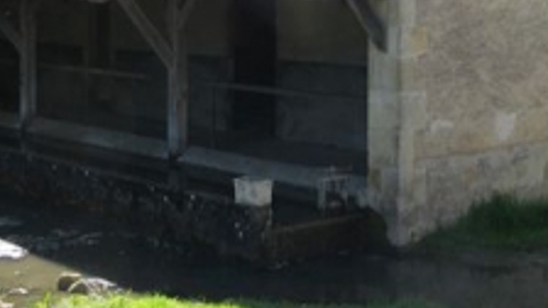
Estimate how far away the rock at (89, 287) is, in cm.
762.3
